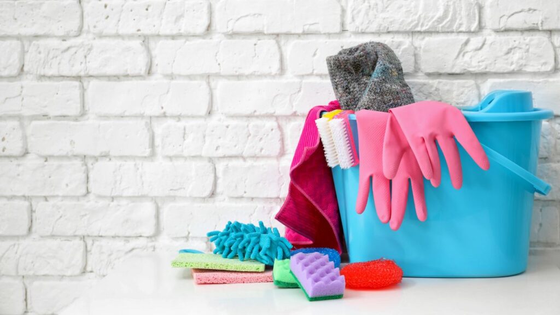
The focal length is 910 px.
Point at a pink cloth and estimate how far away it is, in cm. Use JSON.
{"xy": [311, 192], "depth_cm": 156.7}
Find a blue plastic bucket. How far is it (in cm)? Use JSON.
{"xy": [465, 211], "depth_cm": 146.4}
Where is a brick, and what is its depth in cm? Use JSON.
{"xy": [487, 53], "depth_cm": 165.1}
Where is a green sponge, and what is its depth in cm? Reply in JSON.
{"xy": [215, 263], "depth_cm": 147.9}
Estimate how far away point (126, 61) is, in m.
1.713
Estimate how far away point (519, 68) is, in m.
1.648
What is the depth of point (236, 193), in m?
1.711
